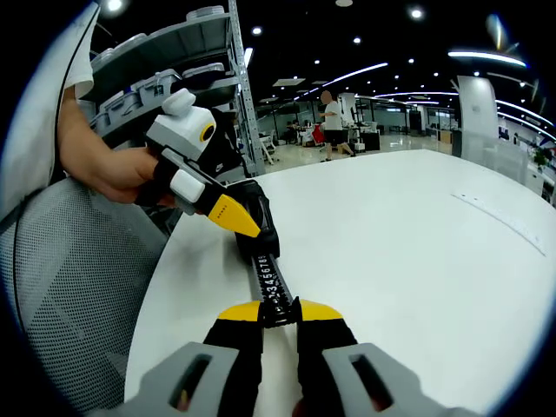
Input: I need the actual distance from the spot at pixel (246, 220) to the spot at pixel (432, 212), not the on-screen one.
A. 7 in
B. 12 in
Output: B. 12 in
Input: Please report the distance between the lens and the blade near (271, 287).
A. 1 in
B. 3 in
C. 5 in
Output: C. 5 in
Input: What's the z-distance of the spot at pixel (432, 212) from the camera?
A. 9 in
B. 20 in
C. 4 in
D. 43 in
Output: A. 9 in
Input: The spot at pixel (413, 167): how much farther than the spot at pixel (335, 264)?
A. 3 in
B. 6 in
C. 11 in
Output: C. 11 in
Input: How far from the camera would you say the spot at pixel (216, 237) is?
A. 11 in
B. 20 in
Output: A. 11 in
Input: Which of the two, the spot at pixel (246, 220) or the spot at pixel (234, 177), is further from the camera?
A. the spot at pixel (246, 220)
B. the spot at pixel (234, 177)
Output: B. the spot at pixel (234, 177)
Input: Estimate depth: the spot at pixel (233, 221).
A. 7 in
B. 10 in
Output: A. 7 in
